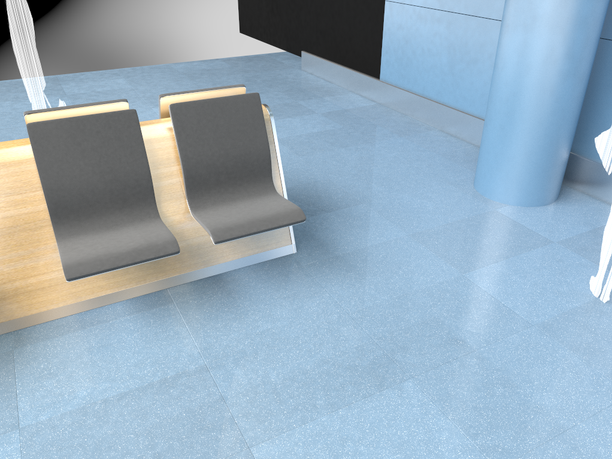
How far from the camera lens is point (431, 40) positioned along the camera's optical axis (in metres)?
4.91

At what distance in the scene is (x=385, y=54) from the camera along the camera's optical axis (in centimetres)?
557

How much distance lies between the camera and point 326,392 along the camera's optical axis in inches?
85.8

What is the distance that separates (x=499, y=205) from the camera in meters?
3.66

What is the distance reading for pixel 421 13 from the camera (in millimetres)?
4943

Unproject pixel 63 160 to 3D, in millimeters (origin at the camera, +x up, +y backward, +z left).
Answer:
(322, -2463, 1126)

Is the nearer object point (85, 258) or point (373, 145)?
point (85, 258)

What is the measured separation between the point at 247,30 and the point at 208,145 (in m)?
7.43

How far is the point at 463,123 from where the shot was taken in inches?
187

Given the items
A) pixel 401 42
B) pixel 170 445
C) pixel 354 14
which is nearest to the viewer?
pixel 170 445

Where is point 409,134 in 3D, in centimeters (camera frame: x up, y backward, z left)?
(89, -494, -96)

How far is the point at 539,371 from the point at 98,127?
2.28 meters

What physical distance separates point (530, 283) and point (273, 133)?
162 centimetres

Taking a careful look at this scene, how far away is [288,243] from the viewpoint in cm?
310

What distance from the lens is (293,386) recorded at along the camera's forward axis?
2.21 metres

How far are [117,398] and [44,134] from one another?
1.22 metres

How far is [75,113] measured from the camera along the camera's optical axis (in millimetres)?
2644

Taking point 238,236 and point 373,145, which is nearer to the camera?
point 238,236

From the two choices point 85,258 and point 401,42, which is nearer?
point 85,258

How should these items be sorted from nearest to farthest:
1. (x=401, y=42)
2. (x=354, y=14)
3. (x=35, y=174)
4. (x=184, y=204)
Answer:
(x=35, y=174)
(x=184, y=204)
(x=401, y=42)
(x=354, y=14)

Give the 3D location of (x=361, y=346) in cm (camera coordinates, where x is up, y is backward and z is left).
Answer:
(-53, -242, -26)

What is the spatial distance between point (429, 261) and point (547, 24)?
1.55 metres

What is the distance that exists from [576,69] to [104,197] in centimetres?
281
